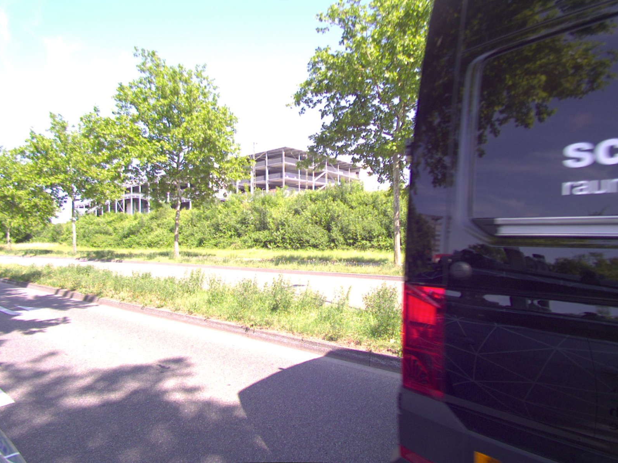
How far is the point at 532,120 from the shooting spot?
119 centimetres

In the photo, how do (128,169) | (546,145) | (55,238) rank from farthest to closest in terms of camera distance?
(55,238) > (128,169) > (546,145)

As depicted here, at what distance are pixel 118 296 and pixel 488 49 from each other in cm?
874

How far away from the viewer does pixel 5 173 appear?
3953 centimetres

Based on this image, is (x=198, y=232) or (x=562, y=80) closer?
(x=562, y=80)

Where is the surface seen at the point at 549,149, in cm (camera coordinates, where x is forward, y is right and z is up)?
(117, 70, 23)

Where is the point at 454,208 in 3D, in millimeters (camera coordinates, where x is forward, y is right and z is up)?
(1489, 546, 83)

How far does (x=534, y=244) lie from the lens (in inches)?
51.1

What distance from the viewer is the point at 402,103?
1614mm

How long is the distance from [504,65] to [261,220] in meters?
34.2

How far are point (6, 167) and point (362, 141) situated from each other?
49338mm

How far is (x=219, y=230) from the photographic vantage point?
39711 mm

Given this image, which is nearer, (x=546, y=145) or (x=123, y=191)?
(x=546, y=145)

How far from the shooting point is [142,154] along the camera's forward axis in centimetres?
2062

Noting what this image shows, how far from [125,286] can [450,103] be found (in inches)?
362

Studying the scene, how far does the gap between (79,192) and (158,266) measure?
17.6 meters

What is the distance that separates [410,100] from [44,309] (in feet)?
30.6

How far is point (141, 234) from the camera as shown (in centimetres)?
4870

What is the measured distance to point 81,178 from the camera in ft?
101

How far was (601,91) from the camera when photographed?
3.77ft

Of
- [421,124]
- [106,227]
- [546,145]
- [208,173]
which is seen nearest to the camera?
[546,145]

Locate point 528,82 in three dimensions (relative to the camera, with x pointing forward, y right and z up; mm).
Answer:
(1219, 667, 443)

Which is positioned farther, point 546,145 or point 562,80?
point 546,145
